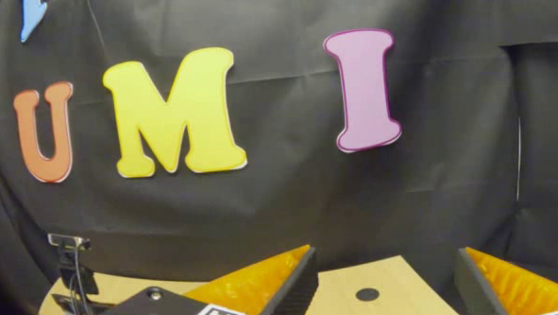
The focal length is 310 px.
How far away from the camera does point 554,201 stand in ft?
1.75

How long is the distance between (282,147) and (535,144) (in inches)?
25.72

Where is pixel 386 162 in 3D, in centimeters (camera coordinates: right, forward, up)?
(25.3, 68.4, -1.5)

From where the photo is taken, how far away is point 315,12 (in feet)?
2.12

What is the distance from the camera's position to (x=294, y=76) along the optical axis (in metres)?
0.66

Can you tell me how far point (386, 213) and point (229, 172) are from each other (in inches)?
15.52

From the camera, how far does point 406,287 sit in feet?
1.96

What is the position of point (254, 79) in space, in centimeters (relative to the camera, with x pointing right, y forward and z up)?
(-6.2, 66.4, 19.1)

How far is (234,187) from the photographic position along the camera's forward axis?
0.70m

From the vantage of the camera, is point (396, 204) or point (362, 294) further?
point (396, 204)

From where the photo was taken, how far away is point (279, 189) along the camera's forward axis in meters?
0.69

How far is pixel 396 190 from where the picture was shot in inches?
27.52

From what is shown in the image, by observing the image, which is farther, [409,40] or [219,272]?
[219,272]

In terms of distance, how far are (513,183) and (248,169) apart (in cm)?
72.1

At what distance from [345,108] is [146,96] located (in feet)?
1.57

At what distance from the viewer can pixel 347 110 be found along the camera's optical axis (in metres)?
0.65

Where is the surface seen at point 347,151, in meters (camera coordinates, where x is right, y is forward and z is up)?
(0.156, 0.672, 0.014)

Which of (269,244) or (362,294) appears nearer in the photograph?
(362,294)

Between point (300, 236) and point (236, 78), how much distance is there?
437 mm

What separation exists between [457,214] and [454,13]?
624mm

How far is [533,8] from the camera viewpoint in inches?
17.37
